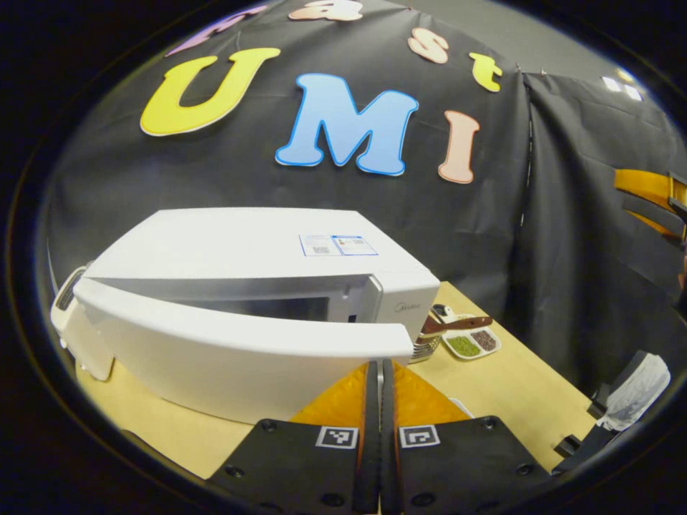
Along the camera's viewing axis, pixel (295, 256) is 244 millimetres out.
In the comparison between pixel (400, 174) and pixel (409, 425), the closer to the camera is pixel (409, 425).
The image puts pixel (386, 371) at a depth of 115 millimetres.
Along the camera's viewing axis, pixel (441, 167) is 626 millimetres out.
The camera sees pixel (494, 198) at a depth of 703 millimetres.
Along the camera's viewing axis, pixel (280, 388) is 141 millimetres out.
